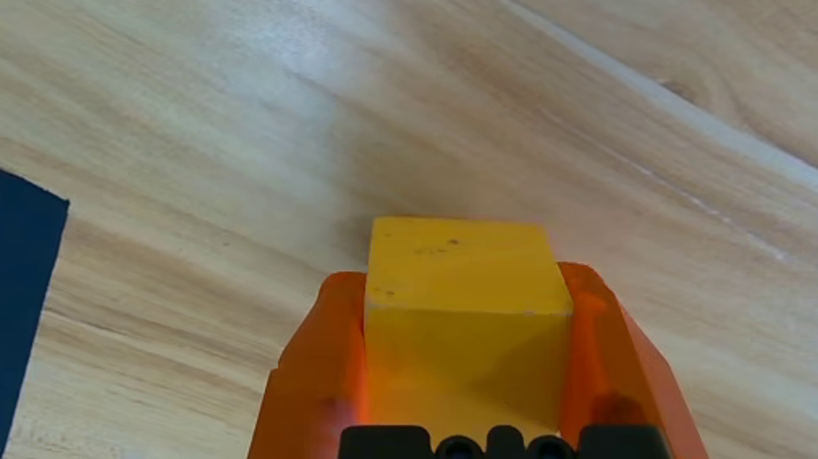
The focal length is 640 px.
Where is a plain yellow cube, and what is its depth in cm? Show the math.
Pixel: (468, 296)
Edge pixels: (366, 332), (568, 332)
Apparent size = 568 - 366 = 202 px
Physical size ≈ 3.9 cm
Distance = focal length × physical size / apparent size = 640 × 3.9 / 202 = 12.4 cm
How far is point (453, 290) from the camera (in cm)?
12.5
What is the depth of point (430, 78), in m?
0.14
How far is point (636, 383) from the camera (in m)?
0.10
